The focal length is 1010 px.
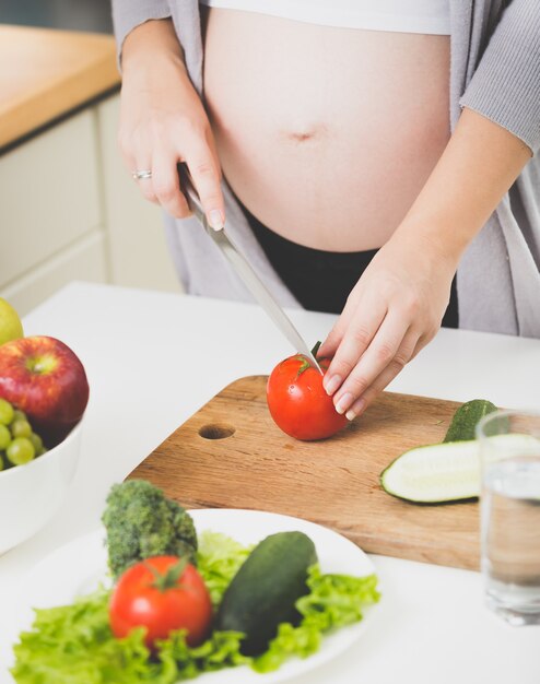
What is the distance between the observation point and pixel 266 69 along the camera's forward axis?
53.8 inches

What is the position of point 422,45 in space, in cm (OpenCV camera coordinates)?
(19, -38, 129)

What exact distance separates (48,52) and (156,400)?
1.35 m

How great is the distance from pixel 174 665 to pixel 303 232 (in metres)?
0.86

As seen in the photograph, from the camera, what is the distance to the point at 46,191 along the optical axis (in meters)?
2.16

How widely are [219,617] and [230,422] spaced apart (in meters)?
0.40

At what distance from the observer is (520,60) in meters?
1.18

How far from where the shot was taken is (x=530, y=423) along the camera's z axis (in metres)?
0.83

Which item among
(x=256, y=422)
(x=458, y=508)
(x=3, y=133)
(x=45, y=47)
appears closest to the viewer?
(x=458, y=508)

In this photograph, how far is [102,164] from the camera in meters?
2.36

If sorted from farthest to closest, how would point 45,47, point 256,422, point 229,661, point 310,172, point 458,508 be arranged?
point 45,47
point 310,172
point 256,422
point 458,508
point 229,661

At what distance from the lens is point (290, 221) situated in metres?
1.47

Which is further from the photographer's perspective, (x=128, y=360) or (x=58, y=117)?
(x=58, y=117)

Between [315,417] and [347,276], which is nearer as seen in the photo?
[315,417]

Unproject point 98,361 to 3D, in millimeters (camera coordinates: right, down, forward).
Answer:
(-229, 26, 1354)

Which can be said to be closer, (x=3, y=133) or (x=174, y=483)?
(x=174, y=483)

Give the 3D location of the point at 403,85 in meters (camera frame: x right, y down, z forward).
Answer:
(0.17, -0.33, 1.31)

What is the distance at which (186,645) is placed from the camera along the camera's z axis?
2.42 feet

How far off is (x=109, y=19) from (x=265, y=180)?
188cm

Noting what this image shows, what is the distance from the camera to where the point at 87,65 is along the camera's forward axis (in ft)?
7.25

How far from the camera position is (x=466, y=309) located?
4.78 ft

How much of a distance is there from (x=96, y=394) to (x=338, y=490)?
1.30 feet

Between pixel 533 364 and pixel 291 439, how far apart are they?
0.39 metres
